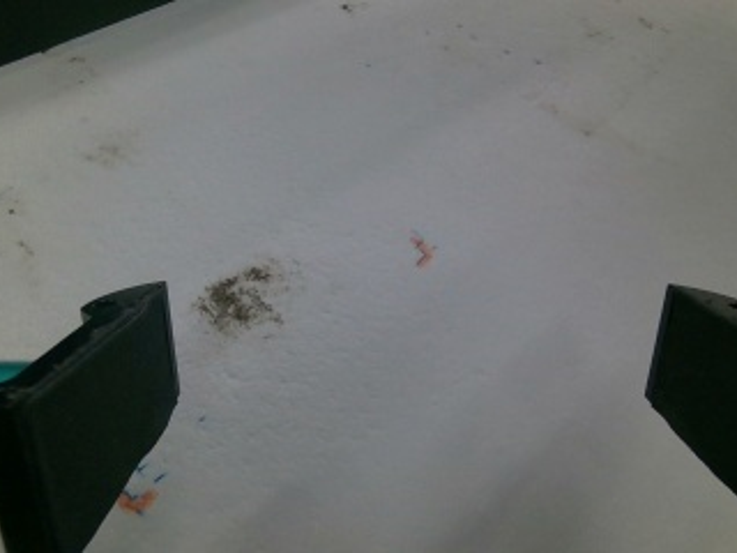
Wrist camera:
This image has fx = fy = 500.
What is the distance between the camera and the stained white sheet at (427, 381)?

0.132 meters.

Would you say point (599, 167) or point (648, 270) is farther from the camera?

Point (599, 167).

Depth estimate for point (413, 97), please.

0.197 meters.

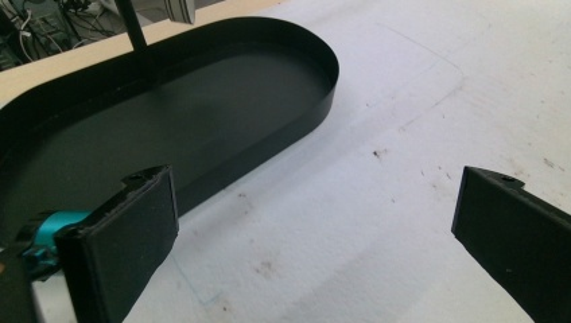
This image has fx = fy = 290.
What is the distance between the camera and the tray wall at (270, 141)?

0.218 meters.

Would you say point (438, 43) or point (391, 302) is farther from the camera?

Point (438, 43).

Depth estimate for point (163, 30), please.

0.372 meters.

